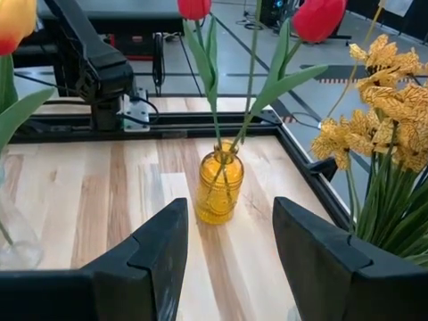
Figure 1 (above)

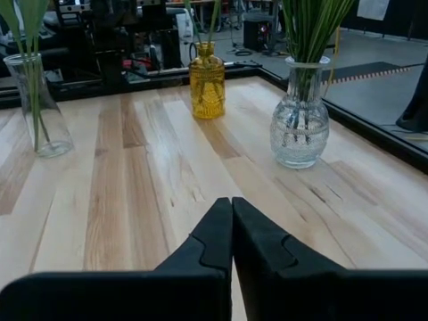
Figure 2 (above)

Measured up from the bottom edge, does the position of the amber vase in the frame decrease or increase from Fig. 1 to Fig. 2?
increase

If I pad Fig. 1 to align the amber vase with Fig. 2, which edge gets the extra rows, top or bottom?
bottom

